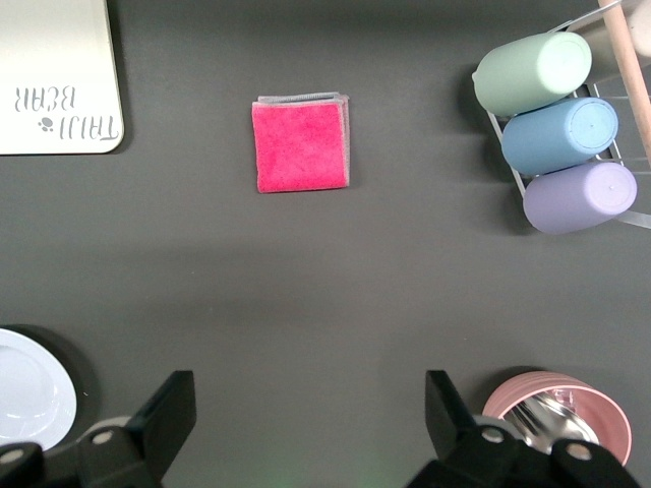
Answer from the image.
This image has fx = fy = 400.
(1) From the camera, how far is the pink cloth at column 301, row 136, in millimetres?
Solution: 505 mm
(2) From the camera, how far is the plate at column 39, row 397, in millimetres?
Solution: 614 mm
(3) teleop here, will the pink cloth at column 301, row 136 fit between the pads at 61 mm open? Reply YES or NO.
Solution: NO
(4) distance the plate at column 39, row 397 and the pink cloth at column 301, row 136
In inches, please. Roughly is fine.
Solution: 23 in
